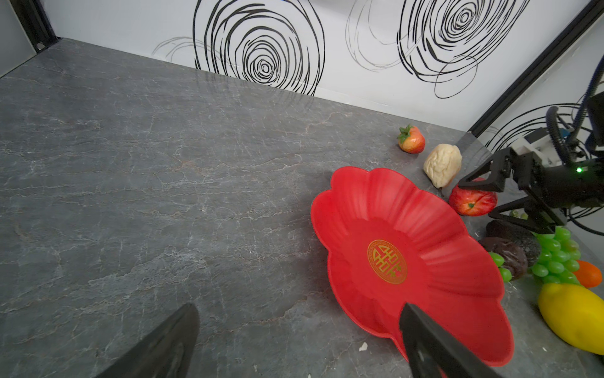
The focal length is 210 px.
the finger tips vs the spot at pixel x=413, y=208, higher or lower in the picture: lower
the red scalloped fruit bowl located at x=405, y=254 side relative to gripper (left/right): right
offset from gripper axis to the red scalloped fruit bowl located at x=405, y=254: right 6.3 in and down 5.1 in
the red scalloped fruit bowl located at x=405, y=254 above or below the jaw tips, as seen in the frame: above
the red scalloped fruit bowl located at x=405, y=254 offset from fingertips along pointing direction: 7.0 in
